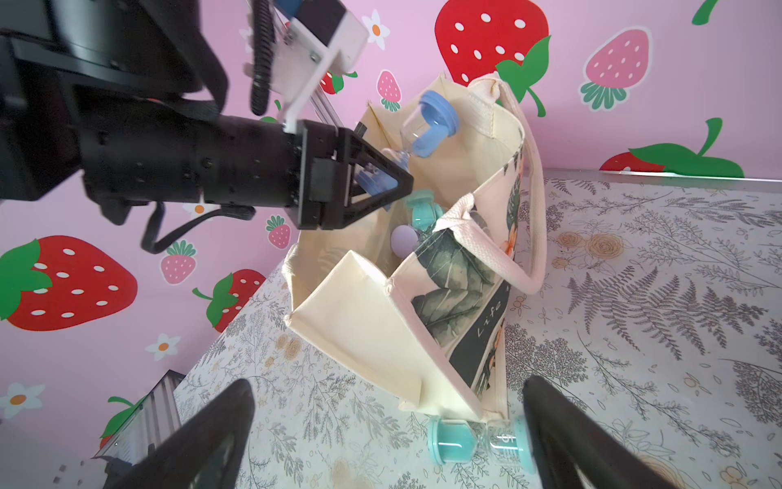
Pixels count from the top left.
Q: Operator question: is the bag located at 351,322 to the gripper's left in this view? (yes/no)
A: yes
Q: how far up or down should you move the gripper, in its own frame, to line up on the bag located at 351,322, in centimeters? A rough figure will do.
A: Move the gripper 7 cm down.
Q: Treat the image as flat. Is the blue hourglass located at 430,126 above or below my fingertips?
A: In the image, the blue hourglass located at 430,126 is above the fingertips.
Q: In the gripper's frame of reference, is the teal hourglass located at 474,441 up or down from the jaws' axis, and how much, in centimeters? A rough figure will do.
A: The gripper should go 22 cm down.
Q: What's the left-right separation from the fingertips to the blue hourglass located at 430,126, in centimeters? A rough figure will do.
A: I'd say 4 cm to the right.
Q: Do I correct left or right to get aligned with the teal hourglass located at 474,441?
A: right
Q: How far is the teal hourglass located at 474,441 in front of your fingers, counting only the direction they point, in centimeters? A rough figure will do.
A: Looks like 11 cm.
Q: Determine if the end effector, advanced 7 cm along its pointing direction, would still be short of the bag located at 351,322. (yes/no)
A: yes
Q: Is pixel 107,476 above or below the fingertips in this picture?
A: In the picture, pixel 107,476 is below the fingertips.
